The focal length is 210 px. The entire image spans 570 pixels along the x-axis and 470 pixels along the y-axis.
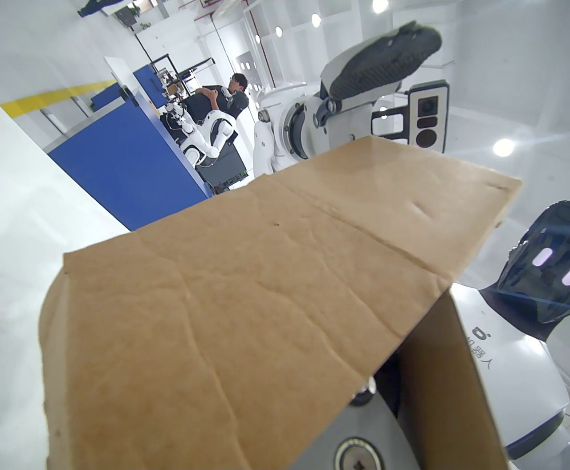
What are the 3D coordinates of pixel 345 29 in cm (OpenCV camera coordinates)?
(192.6, -594.1, 560.3)

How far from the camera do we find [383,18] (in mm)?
5120

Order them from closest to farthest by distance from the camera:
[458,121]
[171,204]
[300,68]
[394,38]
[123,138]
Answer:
[394,38] → [123,138] → [171,204] → [458,121] → [300,68]

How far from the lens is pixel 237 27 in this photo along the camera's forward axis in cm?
571.4

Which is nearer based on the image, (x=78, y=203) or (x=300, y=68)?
(x=78, y=203)

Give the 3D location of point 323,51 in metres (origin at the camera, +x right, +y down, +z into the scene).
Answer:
(1.474, -5.965, 6.427)

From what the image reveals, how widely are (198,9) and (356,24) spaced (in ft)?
13.926

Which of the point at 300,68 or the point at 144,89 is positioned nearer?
the point at 144,89

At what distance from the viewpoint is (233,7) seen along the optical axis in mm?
5497

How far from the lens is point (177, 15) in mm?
5001

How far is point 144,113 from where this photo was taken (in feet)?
2.601

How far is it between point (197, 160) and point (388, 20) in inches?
269.87

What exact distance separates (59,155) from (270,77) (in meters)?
7.729

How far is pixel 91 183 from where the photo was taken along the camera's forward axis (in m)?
0.844

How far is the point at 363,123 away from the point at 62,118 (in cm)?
252.9

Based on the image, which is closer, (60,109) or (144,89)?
(60,109)

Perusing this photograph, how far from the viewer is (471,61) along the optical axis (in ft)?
15.456

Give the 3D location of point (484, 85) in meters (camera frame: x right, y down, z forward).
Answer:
(5.121, -3.843, 4.717)

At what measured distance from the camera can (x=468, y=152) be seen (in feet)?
18.602

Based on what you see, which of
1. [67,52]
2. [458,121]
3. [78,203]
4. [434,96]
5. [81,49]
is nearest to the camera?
[434,96]

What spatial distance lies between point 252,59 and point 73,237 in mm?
8104

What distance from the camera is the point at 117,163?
84.4 cm

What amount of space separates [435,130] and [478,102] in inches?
307.75
